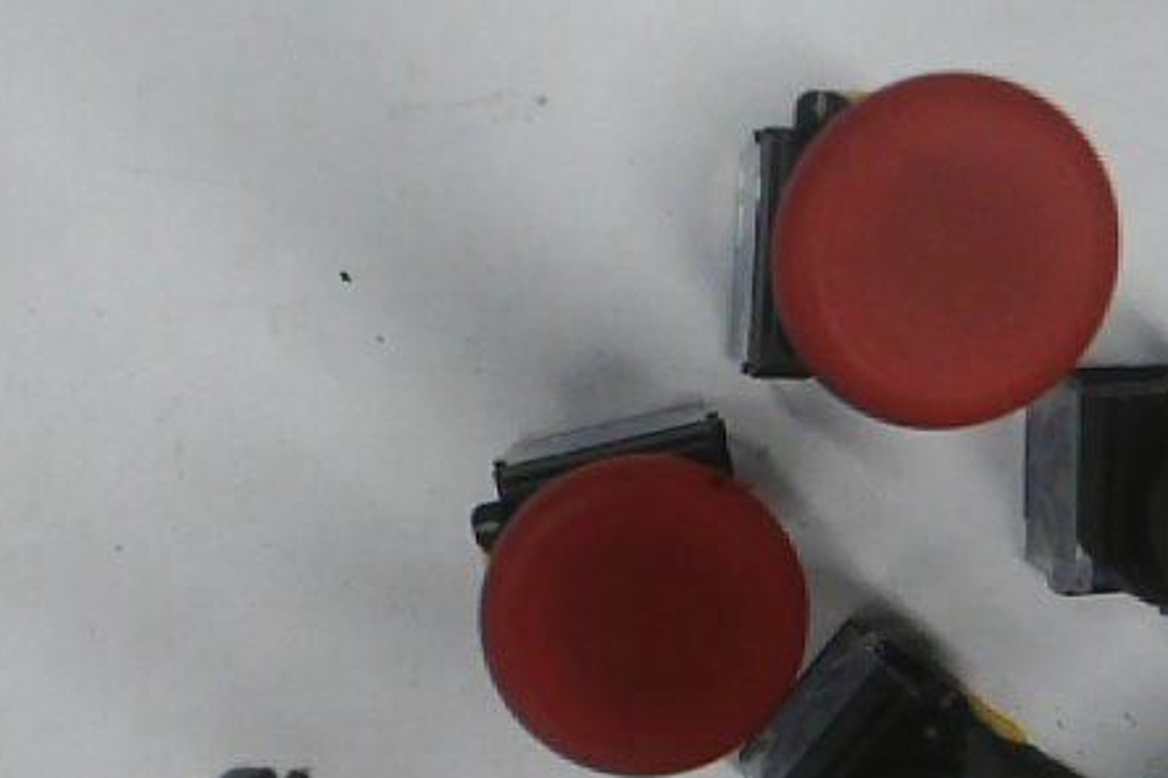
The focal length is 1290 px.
Which side of centre would the red button @ (x=945, y=224) appear on in a copy of this photo wrongly mirrored left-to-right twice, left or right?
right
Which half of the photo, right or left, would you crop off to get rid of the red button @ (x=945, y=224)?
right
